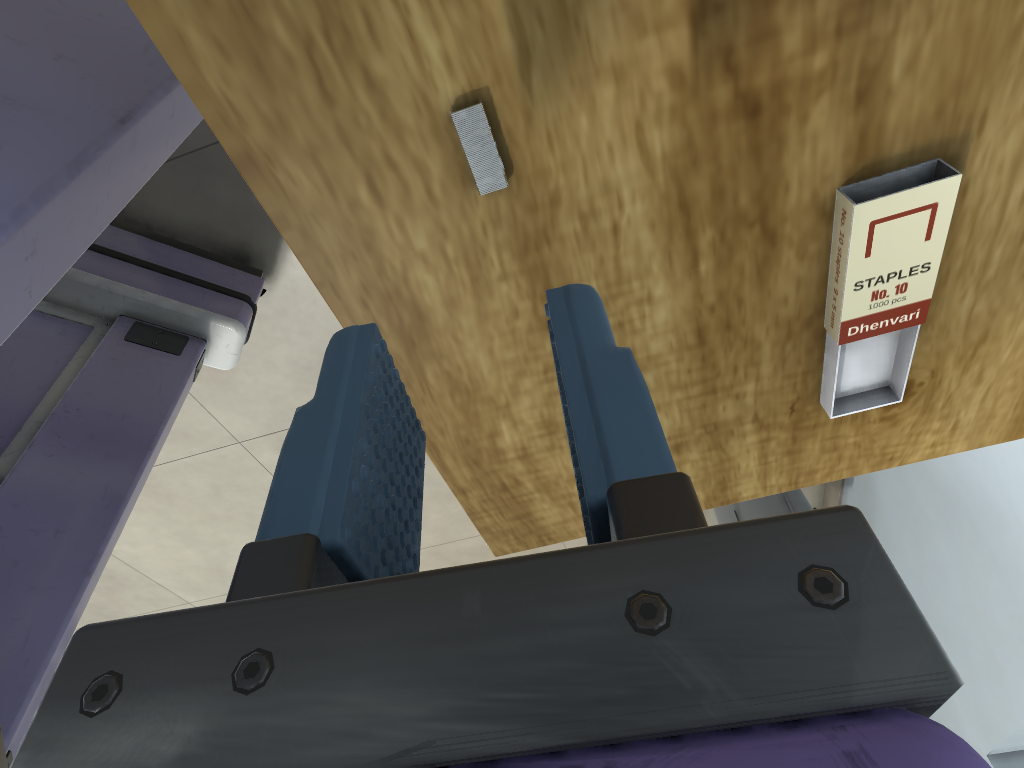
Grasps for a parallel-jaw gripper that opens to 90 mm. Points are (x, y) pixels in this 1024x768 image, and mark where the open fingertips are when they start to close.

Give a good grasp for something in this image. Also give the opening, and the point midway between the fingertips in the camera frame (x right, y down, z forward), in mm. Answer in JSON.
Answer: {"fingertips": [[796, 324], [947, 283]], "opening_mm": 54, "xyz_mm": [135, -30, 217]}

